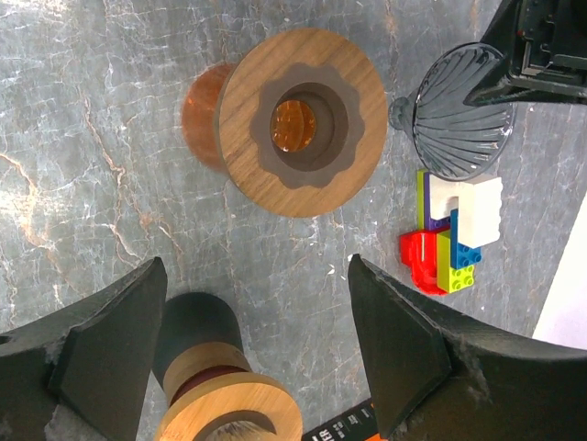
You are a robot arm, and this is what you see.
[request] How should I move, left or right, to get my gripper in line with the round wooden disc located at column 318, row 48? Reply in plain English.
[reply] Compared with the jaws, the round wooden disc located at column 318, row 48 is off to the right.
[request] What forward distance along the tool axis separates the fingertips from the round wooden disc located at column 318, row 48? Reply in plain English.
[reply] Ignoring sideways offset, the round wooden disc located at column 318, row 48 is ahead of the fingertips along the tool axis by 117 mm.
